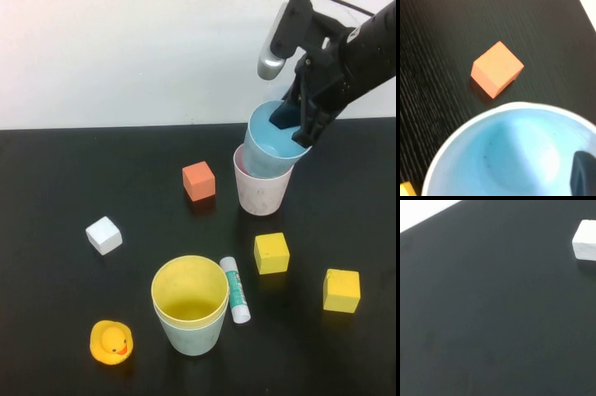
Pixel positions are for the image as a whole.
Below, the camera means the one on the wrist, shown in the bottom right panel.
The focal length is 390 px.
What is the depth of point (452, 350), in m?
0.39
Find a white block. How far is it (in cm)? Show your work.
Location: (594, 240)
Edge pixels: (593, 261), (594, 220)
Size in pixels = √((594 - 593)² + (261 - 220)²) = 41 px
Real size ≈ 4.3 cm
Distance from the camera = focal length × real size / size in pixels = 390 × 4.3 / 41 = 40.9 cm
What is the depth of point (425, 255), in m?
0.52
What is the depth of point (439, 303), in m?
0.45
